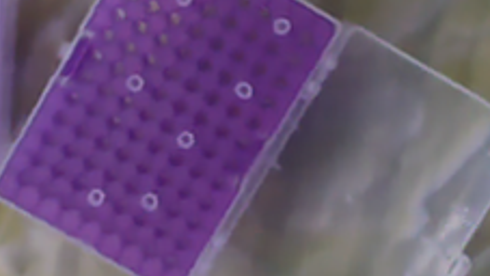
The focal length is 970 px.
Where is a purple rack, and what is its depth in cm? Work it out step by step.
Location: (167, 104)
Opposite edges: (70, 52), (267, 164)
Size in the image = √((267 − 70)² + (164 − 52)²) = 227 px
Real size ≈ 8.3 cm
Distance = focal length × real size ÷ size in the image = 970 × 8.3 ÷ 227 = 35.5 cm
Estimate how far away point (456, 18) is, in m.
0.390
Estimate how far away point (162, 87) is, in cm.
35.4
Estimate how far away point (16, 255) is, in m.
0.412
